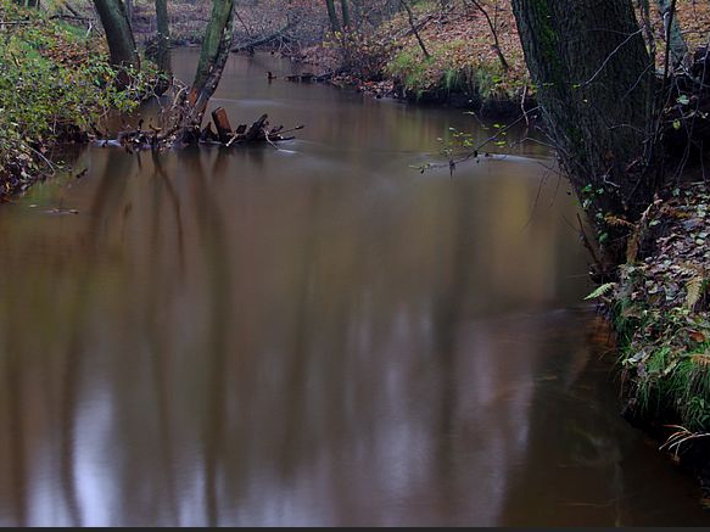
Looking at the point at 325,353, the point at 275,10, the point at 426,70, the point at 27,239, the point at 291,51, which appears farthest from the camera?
the point at 275,10

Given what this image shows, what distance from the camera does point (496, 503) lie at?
17.6 feet

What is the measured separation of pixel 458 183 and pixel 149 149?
5813 mm

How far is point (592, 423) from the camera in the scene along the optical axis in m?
6.35

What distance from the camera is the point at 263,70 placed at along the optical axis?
102ft

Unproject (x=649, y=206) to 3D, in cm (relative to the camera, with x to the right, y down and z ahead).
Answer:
(241, -49, 771)

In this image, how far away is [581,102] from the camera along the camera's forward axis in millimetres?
7978

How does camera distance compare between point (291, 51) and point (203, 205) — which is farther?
point (291, 51)

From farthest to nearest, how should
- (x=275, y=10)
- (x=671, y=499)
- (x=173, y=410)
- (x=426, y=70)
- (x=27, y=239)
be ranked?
1. (x=275, y=10)
2. (x=426, y=70)
3. (x=27, y=239)
4. (x=173, y=410)
5. (x=671, y=499)

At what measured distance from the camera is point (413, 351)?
765 cm

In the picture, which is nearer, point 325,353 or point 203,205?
point 325,353

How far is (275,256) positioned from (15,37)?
827 cm

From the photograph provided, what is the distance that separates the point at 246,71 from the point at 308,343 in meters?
24.0

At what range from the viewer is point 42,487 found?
212 inches

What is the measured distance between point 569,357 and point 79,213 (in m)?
6.90

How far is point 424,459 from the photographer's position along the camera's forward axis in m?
5.87

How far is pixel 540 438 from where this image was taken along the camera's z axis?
6.16 metres

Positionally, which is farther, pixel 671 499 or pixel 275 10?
pixel 275 10

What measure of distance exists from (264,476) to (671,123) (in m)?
4.53

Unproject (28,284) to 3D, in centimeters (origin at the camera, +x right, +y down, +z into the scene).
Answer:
(-313, 17, 899)

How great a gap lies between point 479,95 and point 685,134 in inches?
473

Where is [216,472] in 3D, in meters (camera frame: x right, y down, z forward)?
(-0.83, 1.23, 5.67)

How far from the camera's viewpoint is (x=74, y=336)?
7696mm
